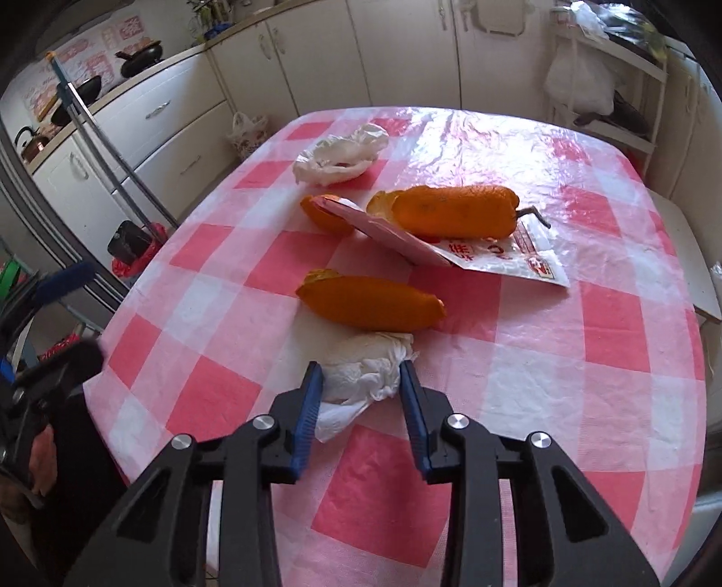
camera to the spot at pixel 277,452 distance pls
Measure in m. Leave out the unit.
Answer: 0.068
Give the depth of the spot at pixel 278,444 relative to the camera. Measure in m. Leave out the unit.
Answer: 0.071
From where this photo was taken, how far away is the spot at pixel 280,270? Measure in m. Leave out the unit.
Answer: 0.185
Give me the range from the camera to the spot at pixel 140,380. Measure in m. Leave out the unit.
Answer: 0.152
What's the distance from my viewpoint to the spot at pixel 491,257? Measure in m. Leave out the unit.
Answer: 0.147
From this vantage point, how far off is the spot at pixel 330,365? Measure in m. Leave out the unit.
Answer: 0.121
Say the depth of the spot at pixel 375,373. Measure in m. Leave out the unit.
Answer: 0.117
